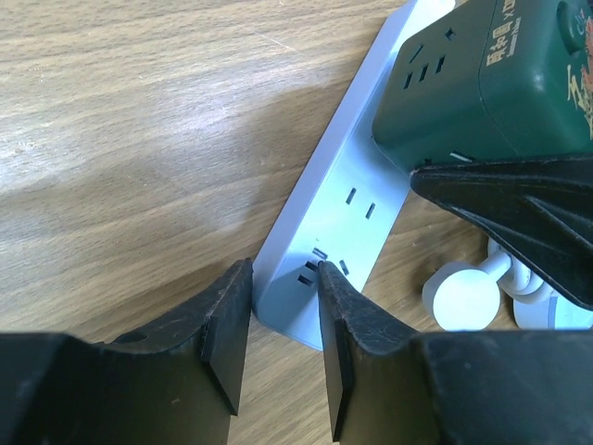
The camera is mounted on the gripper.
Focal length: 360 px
Q1. Tell me which of the surface at (571, 290) and the surface at (370, 313) sits nearer to the lens.
A1. The surface at (370, 313)

Q2. farther from camera: the surface at (511, 313) or the surface at (536, 82)?
A2. The surface at (511, 313)

Q3. In three-dimensional space, how far apart are the surface at (370, 313) and the surface at (536, 82)?
A3. 2.8 in

Q4. Does the surface at (104, 164) lie farther from the camera than the surface at (281, 109)?
A4. No

